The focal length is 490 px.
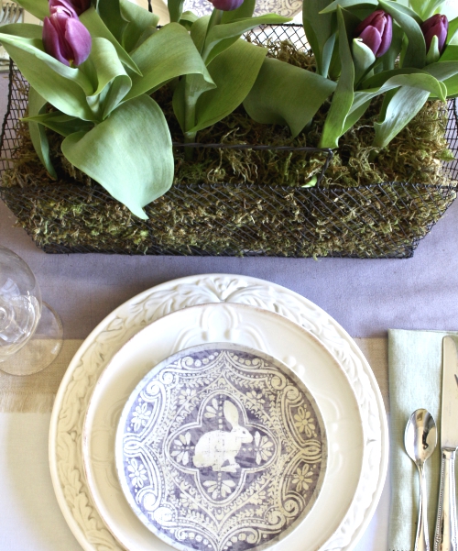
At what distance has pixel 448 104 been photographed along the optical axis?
0.51m

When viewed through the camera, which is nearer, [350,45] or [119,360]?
[350,45]

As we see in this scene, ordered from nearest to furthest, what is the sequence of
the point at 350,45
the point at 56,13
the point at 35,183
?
the point at 56,13 < the point at 350,45 < the point at 35,183

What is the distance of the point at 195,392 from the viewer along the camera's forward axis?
1.52 feet

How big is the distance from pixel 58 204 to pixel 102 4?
6.4 inches

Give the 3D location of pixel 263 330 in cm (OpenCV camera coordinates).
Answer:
(3, 5, 47)

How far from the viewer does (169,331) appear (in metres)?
0.47

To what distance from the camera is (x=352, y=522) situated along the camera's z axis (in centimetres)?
45

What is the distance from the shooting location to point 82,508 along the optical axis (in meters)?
0.44

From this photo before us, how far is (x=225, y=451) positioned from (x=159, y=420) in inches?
2.7

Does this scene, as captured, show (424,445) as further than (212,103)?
Yes

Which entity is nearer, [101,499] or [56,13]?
[56,13]

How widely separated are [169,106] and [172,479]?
33 centimetres

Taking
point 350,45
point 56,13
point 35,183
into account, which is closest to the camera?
point 56,13

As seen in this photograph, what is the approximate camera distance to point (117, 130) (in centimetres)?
34

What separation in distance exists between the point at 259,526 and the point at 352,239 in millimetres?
281

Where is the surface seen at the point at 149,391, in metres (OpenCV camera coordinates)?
(-0.07, 0.11, 0.45)

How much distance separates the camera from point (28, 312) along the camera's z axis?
0.47m

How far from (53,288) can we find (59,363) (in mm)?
85

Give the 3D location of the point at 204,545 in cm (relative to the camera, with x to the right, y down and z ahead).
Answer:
(-2, 23, 42)

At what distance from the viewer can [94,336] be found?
48 centimetres

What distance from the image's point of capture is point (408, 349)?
52 centimetres

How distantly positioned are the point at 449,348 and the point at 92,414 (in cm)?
37
